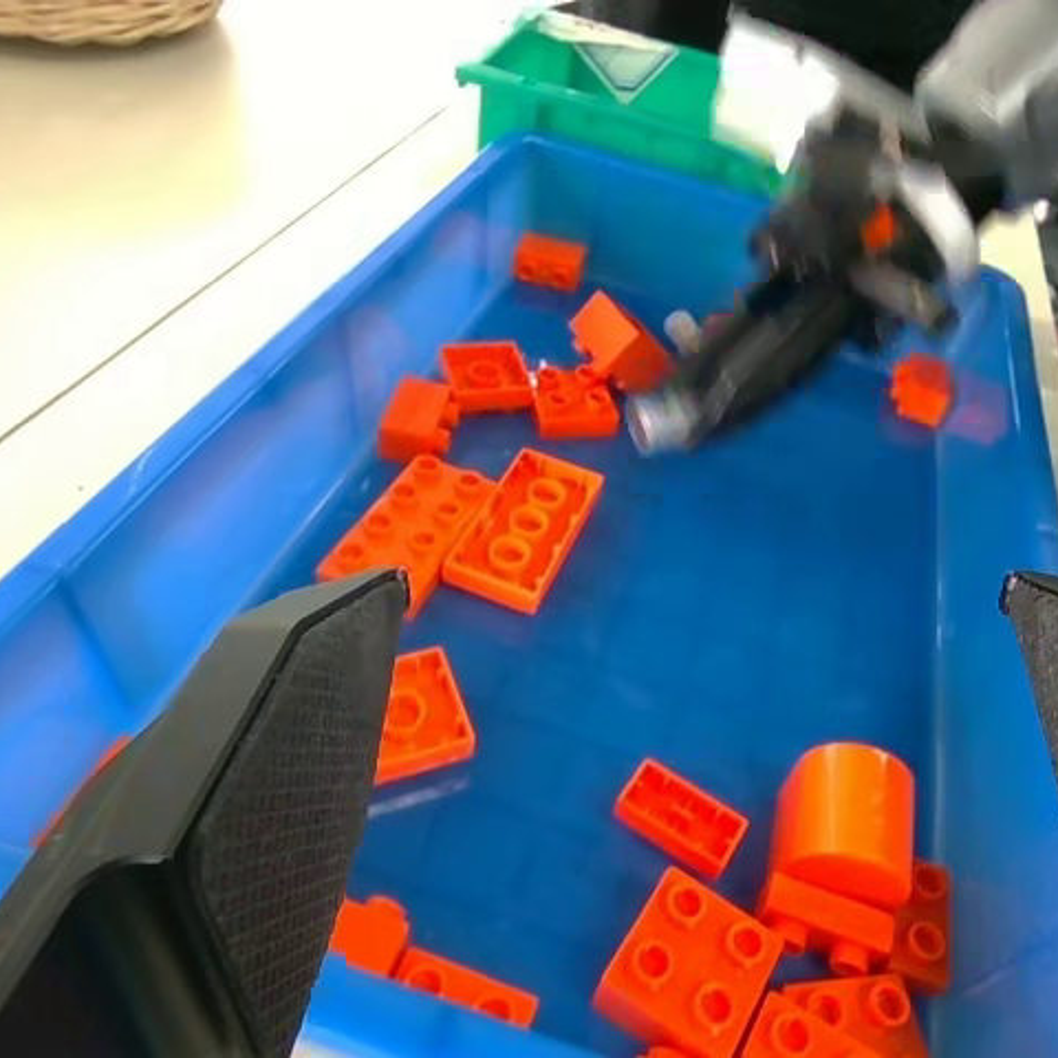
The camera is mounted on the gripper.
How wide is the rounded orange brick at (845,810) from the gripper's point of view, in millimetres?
33 millimetres.
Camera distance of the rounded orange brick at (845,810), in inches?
8.0 inches.
